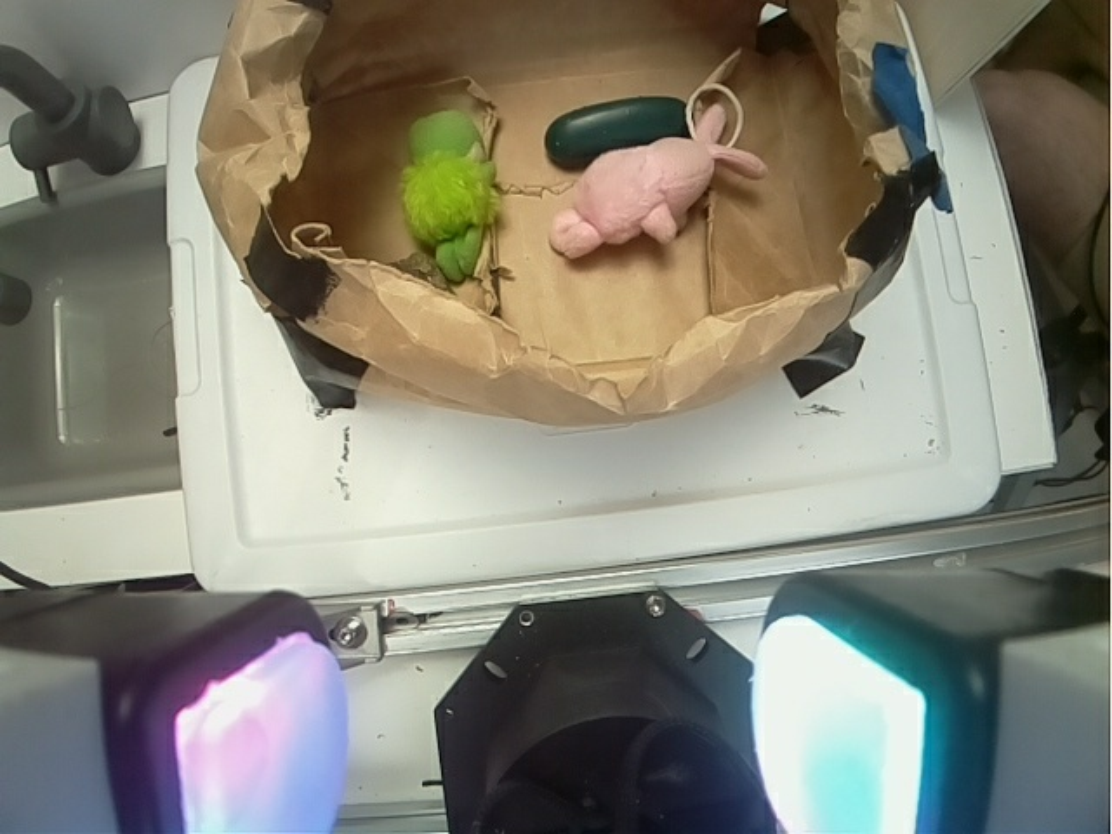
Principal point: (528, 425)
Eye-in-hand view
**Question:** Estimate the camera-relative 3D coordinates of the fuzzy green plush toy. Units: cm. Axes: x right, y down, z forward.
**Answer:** (-3.5, -10.2, 25.3)

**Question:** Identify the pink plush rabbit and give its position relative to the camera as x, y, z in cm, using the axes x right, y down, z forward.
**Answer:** (4.7, -10.3, 25.0)

